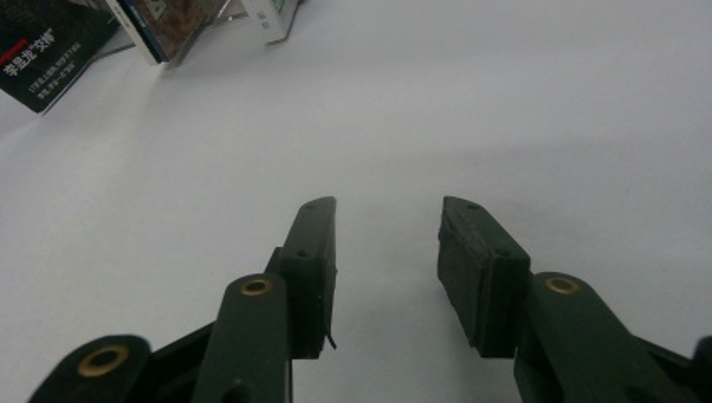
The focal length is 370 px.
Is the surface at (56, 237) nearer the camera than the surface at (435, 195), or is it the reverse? the surface at (435, 195)
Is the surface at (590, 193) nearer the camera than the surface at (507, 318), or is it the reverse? the surface at (507, 318)
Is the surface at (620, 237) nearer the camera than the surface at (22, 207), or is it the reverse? the surface at (620, 237)
